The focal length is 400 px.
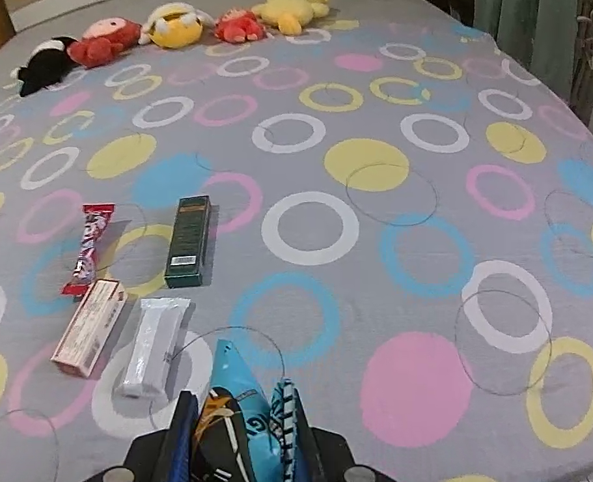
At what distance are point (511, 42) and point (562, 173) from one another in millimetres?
799

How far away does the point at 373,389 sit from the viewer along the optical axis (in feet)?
0.997

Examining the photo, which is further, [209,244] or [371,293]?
[209,244]

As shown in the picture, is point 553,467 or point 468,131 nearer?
point 553,467

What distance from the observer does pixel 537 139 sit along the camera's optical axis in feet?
1.830

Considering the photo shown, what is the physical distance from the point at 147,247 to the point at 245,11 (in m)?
0.756

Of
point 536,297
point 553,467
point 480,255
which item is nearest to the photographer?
point 553,467

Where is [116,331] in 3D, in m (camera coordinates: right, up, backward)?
(-0.171, -0.083, -0.348)

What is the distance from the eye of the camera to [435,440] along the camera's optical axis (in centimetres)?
27.2

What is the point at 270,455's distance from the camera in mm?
87

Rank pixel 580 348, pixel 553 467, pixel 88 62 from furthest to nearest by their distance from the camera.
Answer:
pixel 88 62
pixel 580 348
pixel 553 467

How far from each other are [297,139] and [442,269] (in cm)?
27.4

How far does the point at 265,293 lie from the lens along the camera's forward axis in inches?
14.79

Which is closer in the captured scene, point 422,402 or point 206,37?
point 422,402

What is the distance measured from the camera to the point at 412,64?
0.743 metres

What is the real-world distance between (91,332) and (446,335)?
321mm

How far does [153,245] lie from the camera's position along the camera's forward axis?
0.426 meters

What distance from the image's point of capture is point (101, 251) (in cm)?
42.2

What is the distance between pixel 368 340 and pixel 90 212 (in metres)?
0.335

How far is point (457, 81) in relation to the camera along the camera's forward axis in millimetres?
692

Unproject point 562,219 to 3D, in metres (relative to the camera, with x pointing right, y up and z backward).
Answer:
(0.346, 0.043, -0.438)

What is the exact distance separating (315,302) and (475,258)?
182 mm

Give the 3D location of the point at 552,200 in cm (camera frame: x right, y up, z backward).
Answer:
(34.6, 6.7, -46.1)
